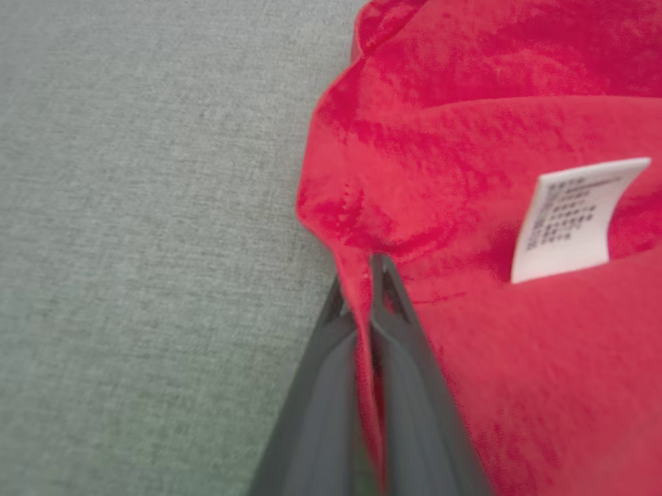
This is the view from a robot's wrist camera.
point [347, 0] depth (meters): 0.176
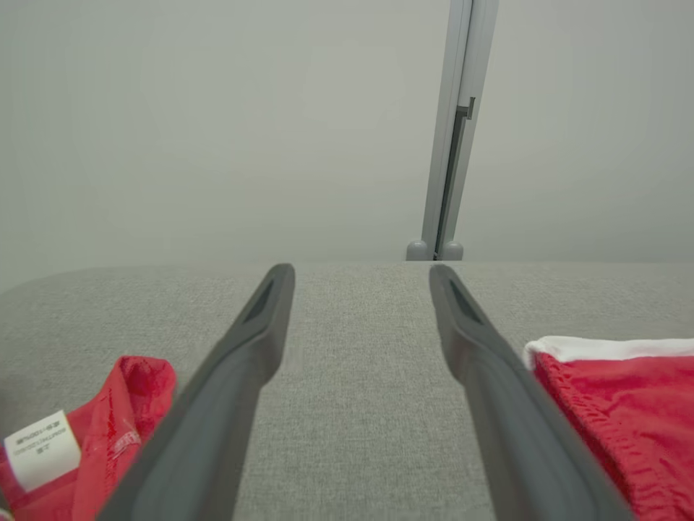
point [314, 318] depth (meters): 0.288
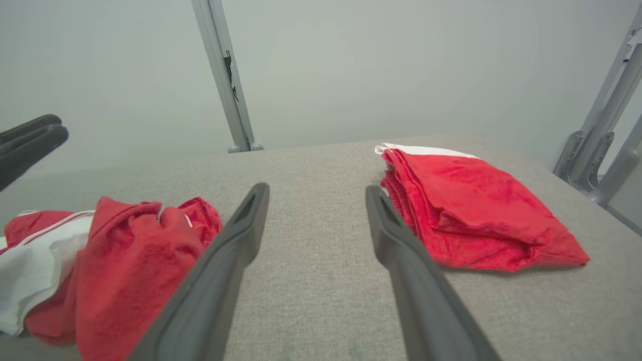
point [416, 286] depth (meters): 0.065
